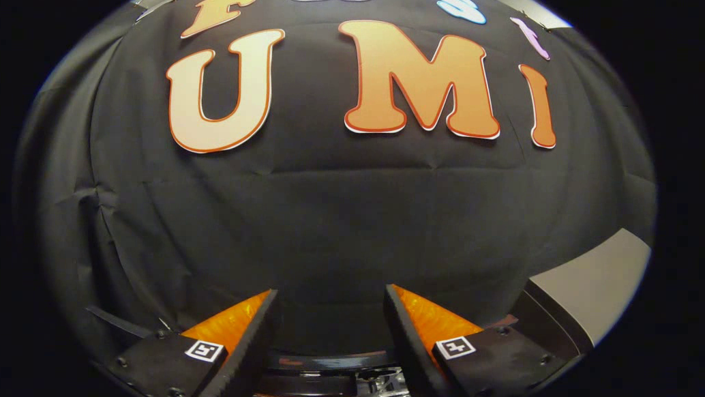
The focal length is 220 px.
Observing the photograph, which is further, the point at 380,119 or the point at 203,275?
the point at 203,275

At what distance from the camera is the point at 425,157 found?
17.10 inches

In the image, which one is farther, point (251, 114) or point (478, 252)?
point (478, 252)

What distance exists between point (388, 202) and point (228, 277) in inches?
17.75

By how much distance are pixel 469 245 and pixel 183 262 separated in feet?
2.493

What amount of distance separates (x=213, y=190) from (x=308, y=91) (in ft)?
1.029

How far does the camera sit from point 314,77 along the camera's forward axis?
379 mm

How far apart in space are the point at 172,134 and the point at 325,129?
1.222ft

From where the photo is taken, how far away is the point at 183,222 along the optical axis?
43.7 centimetres

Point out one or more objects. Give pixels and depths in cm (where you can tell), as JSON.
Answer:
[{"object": "grey-white panel", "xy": [594, 283]}, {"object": "black cloth wall", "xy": [328, 224], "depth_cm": 45.2}, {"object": "washing machine", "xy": [314, 389]}]

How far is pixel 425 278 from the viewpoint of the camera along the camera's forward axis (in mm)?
500

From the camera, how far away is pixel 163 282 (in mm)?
459

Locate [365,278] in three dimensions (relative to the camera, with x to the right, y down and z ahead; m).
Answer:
(0.032, 0.212, 0.487)

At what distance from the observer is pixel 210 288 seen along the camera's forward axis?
48.3 cm

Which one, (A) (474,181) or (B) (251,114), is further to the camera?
(A) (474,181)

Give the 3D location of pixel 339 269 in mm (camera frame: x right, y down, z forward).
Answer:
(-28, 183, 478)

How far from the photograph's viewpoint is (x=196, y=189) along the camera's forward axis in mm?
422

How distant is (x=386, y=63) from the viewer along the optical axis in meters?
0.378
